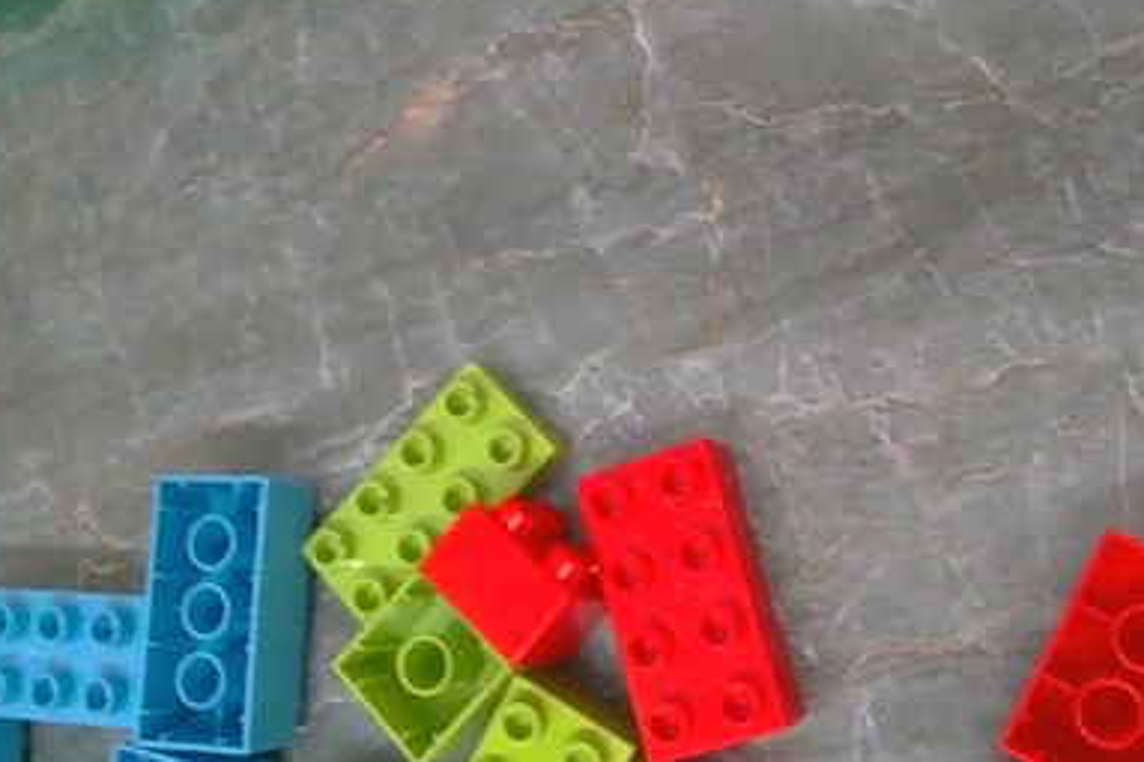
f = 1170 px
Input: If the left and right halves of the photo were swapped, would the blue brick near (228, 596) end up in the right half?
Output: yes
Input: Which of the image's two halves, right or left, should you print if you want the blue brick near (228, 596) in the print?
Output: left
